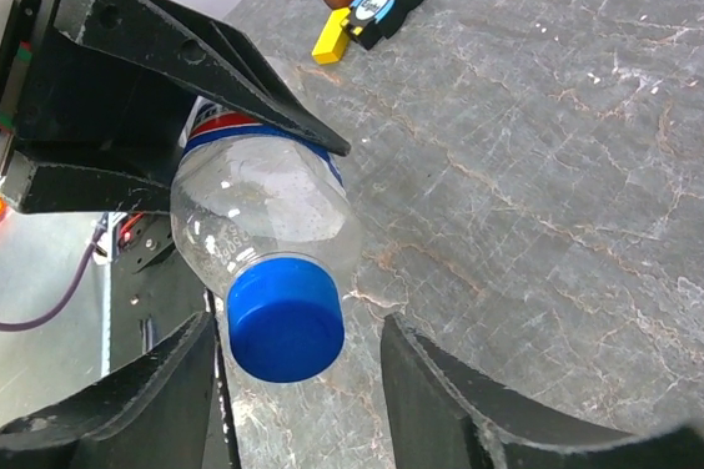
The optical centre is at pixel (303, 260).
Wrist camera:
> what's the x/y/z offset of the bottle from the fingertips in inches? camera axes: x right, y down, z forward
(-0.4, -1.1, 0.5)
